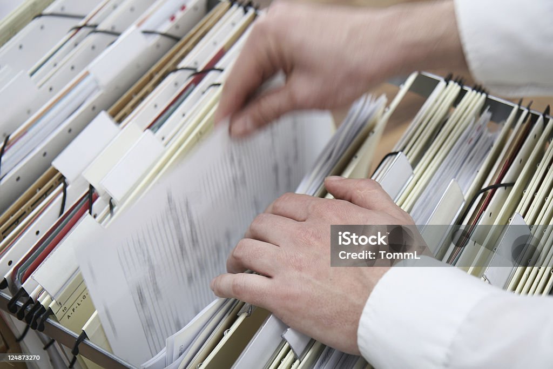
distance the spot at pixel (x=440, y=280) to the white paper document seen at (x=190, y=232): 22 centimetres
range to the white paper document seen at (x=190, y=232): 65 centimetres
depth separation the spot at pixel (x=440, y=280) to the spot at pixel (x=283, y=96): 11 centimetres
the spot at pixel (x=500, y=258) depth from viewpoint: 60 centimetres
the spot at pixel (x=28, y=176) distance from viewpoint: 73 centimetres
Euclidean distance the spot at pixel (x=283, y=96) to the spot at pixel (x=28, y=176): 27 centimetres
